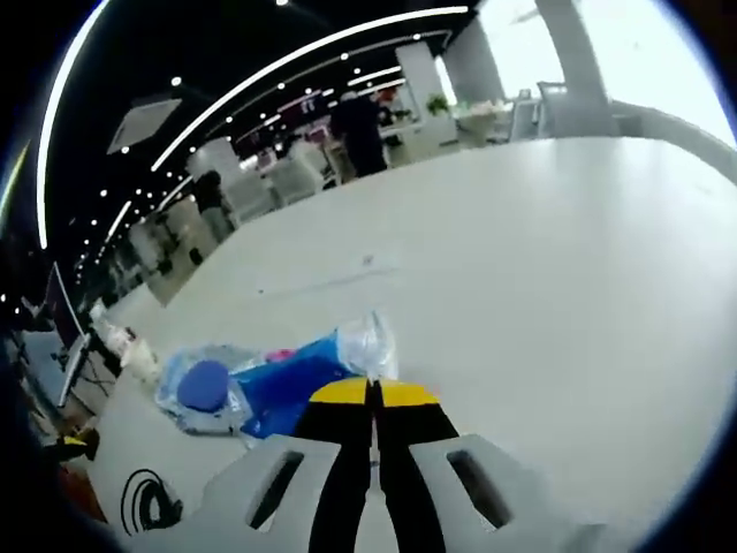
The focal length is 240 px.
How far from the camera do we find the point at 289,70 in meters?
3.30

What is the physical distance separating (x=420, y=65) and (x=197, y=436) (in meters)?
5.85

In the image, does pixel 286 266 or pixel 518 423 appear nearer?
pixel 518 423

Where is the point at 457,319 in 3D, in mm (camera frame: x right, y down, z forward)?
(76, 43, 209)

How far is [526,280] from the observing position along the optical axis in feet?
0.69

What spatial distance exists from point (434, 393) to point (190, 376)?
12.09 inches

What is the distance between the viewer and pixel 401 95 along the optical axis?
4.21 meters

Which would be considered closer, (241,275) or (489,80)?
(241,275)

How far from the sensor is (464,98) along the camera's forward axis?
400.8 cm

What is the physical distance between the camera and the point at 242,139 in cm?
271.2

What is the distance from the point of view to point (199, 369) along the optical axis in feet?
0.81

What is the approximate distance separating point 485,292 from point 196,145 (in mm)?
5720

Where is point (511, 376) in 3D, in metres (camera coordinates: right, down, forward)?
(0.100, 0.075, 0.145)

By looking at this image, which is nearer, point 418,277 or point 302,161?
point 418,277

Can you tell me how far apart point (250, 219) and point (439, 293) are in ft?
9.19

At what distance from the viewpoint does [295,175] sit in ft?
7.00

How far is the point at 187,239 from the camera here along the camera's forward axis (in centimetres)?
359.7
